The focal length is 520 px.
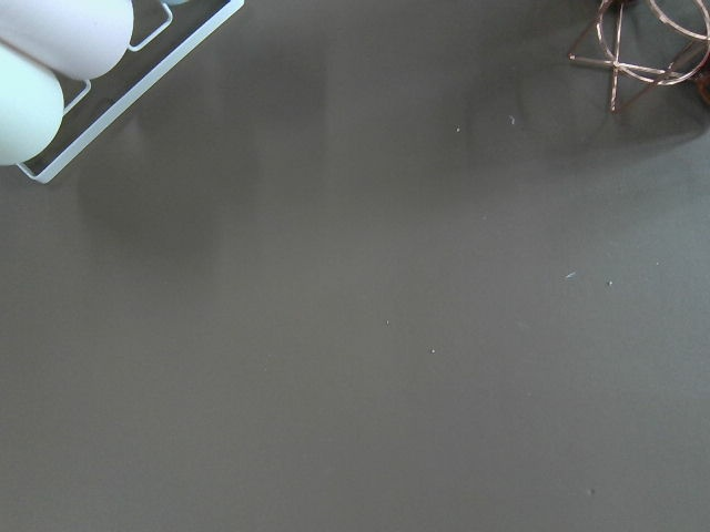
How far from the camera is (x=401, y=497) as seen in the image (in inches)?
15.62

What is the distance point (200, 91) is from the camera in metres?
0.42

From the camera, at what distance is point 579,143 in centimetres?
42.9

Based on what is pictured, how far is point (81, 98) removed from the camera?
16.53 inches

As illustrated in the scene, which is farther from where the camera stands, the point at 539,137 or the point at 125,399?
the point at 539,137

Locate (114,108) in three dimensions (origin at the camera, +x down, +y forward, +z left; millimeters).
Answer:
(-129, 413, 193)

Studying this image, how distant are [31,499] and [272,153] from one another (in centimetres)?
32.4

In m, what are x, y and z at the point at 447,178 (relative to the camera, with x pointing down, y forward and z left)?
(-0.074, 0.423, -0.075)

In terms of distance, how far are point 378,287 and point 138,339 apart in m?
0.19

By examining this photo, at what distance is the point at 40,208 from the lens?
41.2cm

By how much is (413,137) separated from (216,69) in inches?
6.79

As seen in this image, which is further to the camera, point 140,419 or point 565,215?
point 565,215

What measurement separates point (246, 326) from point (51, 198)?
188mm

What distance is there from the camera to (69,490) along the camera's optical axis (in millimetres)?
390

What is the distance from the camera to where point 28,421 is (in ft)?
1.29

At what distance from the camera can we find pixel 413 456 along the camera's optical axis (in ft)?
1.31

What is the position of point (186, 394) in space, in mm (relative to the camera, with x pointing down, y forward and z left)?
(97, 400, 131)

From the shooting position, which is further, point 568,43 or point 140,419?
point 568,43

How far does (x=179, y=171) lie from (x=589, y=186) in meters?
0.34

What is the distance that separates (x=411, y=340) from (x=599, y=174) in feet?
0.69

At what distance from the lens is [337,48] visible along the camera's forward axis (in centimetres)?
43.2
